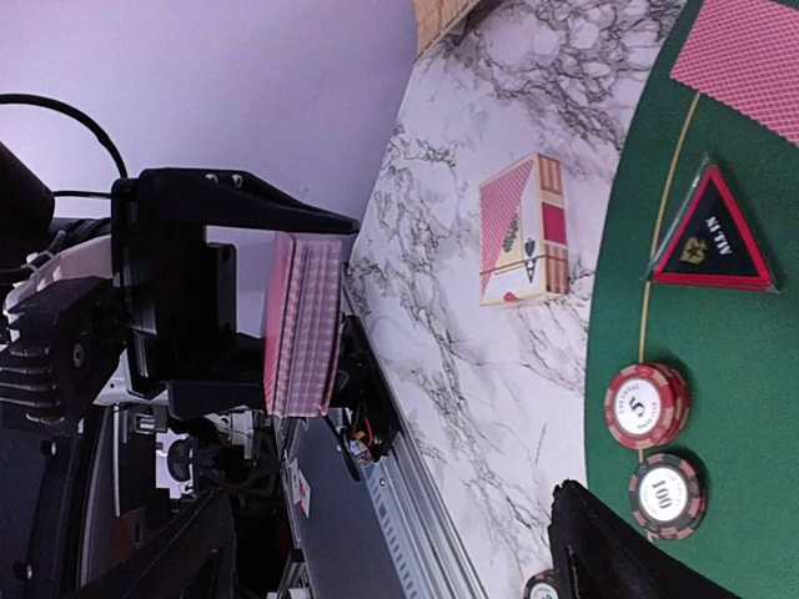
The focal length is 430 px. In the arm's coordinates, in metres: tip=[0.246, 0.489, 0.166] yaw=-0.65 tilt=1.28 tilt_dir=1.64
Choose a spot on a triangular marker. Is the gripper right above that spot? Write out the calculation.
Triangular marker: at (708, 248)
Going straight down, the gripper lands at: (685, 457)
Gap right in the image ≈ 0.031 m
Gap up in the image ≈ 0.089 m
Image right, in the arm's axes = (cos(yaw), sin(yaw)) = (cos(-0.65), sin(-0.65)) = (0.796, -0.605)
Image up, in the arm's axes = (-sin(yaw), cos(yaw)) = (0.605, 0.796)
Move = gap right × image right + gap up × image up = 0.031 × (0.796, -0.605) + 0.089 × (0.605, 0.796) = (0.079, 0.052) m
New position = tip + move = (0.246, 0.489) + (0.079, 0.052) = (0.325, 0.541) m
Distance to move = √(0.079² + 0.052²) = 0.095 m
Lined up (within 0.02 m)? 0.095 ≥ 0.02, so no
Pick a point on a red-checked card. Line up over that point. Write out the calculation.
Red-checked card: at (717, 56)
Going straight down, the gripper lands at: (685, 457)
Gap right in the image ≈ 0.077 m
Gap up in the image ≈ 0.177 m
Image right, in the arm's axes = (cos(yaw), sin(yaw)) = (cos(-0.65), sin(-0.65)) = (0.796, -0.605)
Image up, in the arm's axes = (-sin(yaw), cos(yaw)) = (0.605, 0.796)
Move = gap right × image right + gap up × image up = 0.077 × (0.796, -0.605) + 0.177 × (0.605, 0.796) = (0.168, 0.094) m
New position = tip + move = (0.246, 0.489) + (0.168, 0.094) = (0.414, 0.583) m
Distance to move = √(0.168² + 0.094²) = 0.193 m
Lined up to begin with (within 0.02 m)? 0.193 ≥ 0.02, so no
